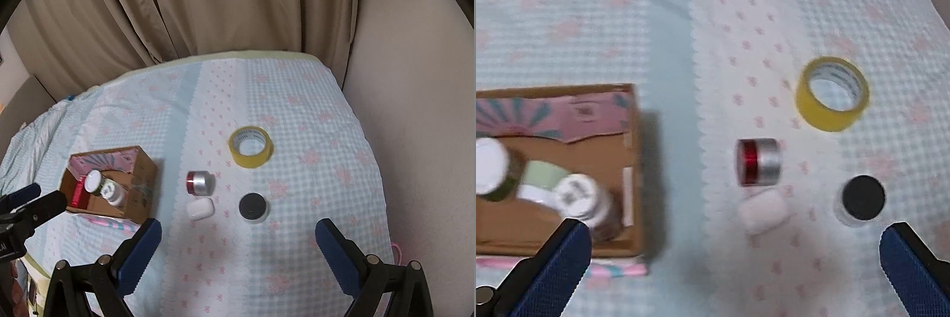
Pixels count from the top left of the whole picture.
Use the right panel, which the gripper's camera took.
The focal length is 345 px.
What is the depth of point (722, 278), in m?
0.296
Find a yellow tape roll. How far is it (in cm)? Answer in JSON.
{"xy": [832, 94], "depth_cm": 40.7}
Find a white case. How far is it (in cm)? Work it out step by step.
Location: (764, 211)
Edges: (741, 221), (785, 201)
Span in the image = √((785 - 741)² + (221 - 201)²) = 48 px
Physical span ≈ 4.9 cm
Distance = focal length · physical span / span in the image = 345 · 4.9 / 48 = 35.2 cm
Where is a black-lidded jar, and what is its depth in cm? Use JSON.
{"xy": [862, 198], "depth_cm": 31.1}
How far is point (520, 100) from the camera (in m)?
0.297
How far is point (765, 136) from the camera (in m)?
0.372
